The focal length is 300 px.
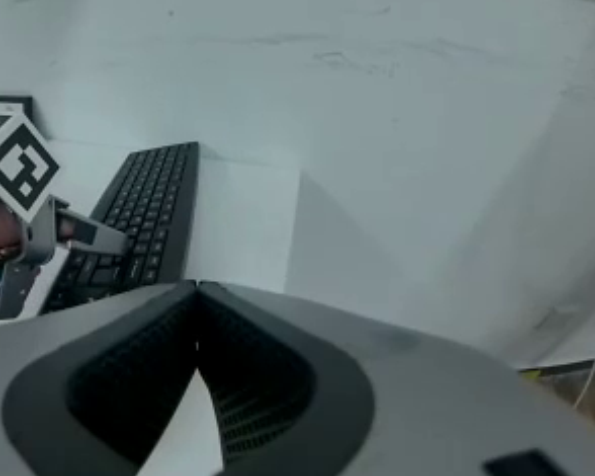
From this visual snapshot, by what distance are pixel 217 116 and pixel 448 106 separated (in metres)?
0.349

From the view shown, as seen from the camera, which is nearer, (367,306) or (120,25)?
(120,25)

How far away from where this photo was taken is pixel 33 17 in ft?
0.975

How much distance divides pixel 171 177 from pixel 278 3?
11.60 inches

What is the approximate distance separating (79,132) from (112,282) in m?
0.385

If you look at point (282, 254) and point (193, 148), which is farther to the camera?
point (193, 148)

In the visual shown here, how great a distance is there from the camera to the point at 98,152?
495mm

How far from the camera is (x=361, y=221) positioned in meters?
0.583

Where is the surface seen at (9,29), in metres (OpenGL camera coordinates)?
(-0.520, 0.361, -0.304)

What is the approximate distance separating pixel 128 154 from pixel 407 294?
65.3 cm

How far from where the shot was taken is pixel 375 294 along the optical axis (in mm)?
723

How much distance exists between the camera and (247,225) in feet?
1.442

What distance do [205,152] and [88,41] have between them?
286 mm

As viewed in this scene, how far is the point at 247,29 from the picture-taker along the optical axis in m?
0.346

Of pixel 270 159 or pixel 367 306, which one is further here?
pixel 367 306

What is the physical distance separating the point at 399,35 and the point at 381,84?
0.071m

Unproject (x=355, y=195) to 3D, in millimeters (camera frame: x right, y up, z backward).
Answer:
(100, 70, -542)

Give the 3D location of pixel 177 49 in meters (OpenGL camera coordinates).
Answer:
(-0.166, 0.272, -0.364)

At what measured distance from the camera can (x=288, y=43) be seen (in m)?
0.361

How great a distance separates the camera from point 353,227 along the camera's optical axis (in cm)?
59.6

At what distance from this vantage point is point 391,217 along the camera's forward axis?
57.2 centimetres
